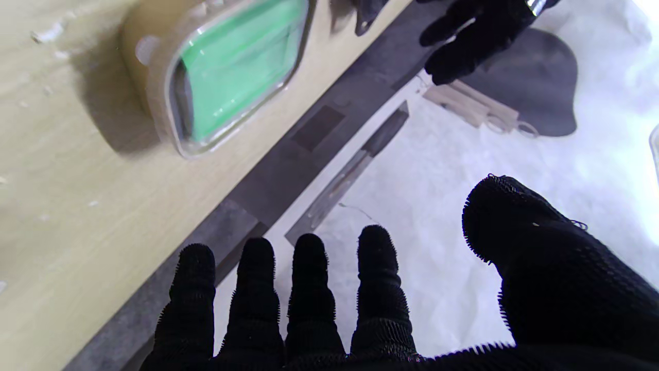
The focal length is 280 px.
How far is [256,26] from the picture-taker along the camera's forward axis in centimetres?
18.9

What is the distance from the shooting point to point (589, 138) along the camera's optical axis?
647 mm

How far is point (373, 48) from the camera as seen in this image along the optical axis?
0.696 m

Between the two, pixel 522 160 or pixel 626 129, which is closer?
pixel 522 160

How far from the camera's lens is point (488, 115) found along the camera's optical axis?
644 millimetres

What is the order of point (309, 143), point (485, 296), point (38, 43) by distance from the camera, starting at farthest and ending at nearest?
1. point (309, 143)
2. point (485, 296)
3. point (38, 43)

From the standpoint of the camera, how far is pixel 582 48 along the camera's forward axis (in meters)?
0.706

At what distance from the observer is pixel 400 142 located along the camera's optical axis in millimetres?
569

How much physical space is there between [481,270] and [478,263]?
0.51 inches

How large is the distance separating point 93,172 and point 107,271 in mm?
159

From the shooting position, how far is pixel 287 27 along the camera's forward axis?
223 millimetres

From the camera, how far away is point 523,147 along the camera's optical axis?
1.996 feet

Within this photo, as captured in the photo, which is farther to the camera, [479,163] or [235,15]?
[479,163]

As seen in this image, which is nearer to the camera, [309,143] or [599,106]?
[309,143]

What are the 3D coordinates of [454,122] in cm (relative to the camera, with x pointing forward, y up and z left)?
(61.6, 14.3, -29.6)

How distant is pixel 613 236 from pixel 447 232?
13.21 inches

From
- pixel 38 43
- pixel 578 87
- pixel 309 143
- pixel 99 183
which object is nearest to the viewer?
pixel 38 43

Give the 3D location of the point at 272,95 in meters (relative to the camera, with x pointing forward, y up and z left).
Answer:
(0.281, 0.092, 0.047)

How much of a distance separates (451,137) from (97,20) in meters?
0.598

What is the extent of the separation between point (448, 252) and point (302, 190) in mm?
268

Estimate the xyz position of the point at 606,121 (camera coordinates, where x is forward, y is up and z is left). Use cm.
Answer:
(68.3, 16.4, -71.1)

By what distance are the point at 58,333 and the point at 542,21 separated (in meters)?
1.130

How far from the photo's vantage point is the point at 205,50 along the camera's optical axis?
0.161 meters
